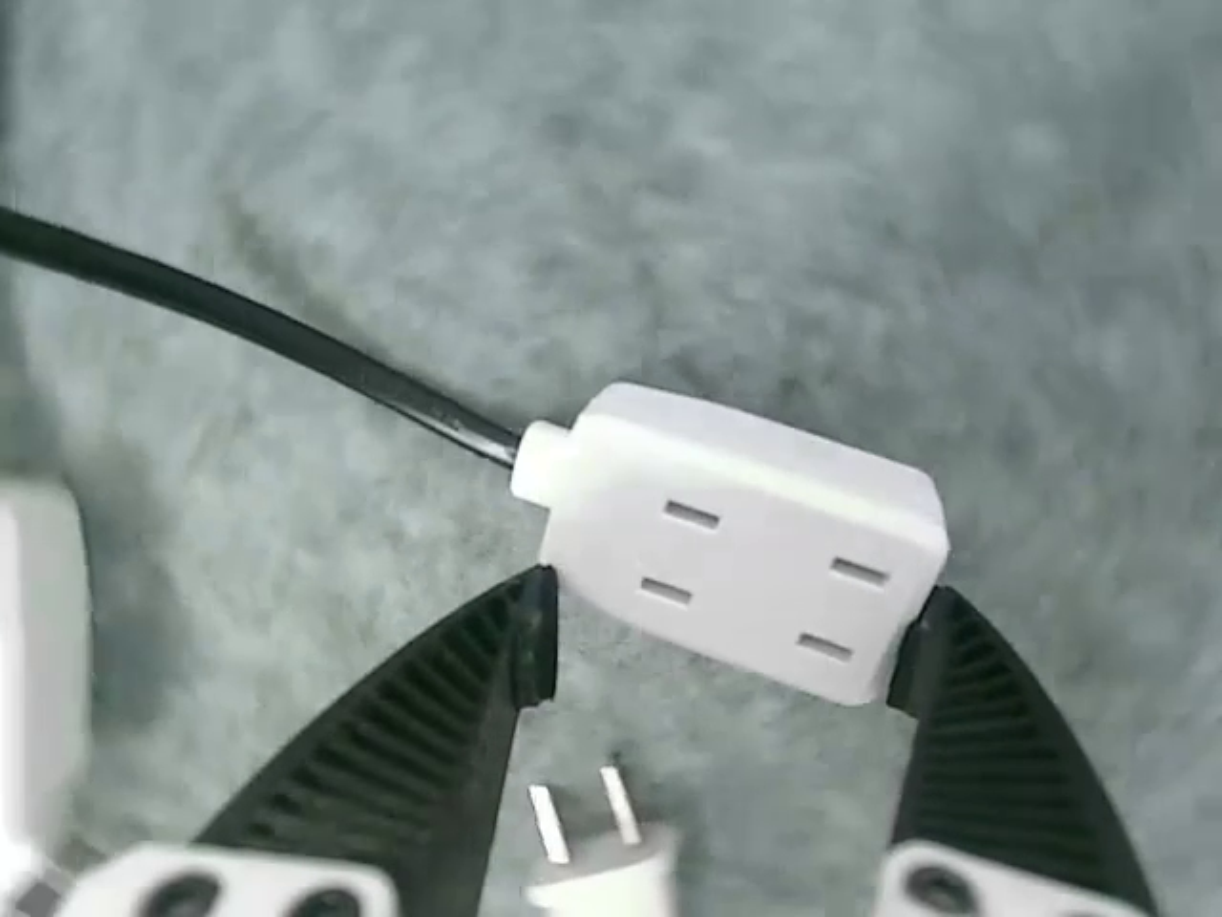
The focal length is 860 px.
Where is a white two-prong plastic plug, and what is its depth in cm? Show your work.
Pixel: (613, 874)
Edge pixels: (543, 841), (678, 841)
Size in pixels = 678 - 543 = 135 px
Real size ≈ 2.4 cm
Depth = focal length · real size / size in pixels = 860 · 2.4 / 135 = 15.3 cm
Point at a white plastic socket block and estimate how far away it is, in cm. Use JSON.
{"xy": [44, 581], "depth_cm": 11.7}
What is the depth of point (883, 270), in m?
0.12
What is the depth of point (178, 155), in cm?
11.5
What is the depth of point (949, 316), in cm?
12.7
